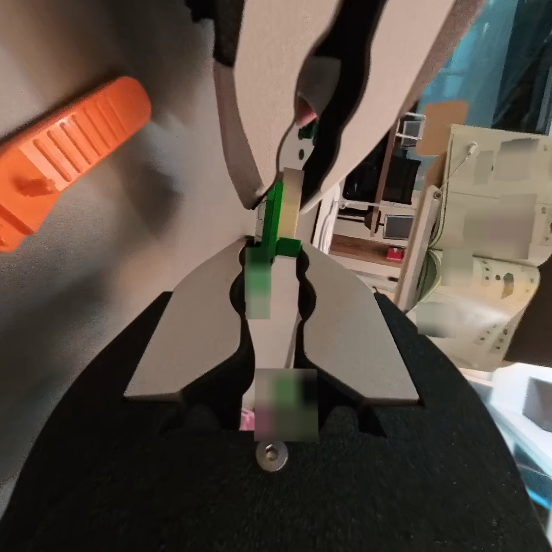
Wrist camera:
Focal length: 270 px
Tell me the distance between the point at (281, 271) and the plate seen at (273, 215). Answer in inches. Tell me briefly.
Close to 8.4 inches.
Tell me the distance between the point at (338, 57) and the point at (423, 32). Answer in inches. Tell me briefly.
Close to 1.2 inches.
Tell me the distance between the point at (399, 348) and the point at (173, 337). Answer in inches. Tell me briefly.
Close to 2.5 inches.
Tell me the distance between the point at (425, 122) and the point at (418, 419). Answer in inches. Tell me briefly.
Close to 84.0 inches.
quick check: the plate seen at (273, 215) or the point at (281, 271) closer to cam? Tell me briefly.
Going with the plate seen at (273, 215).
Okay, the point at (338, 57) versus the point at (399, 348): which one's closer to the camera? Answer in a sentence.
The point at (399, 348) is nearer the lens.
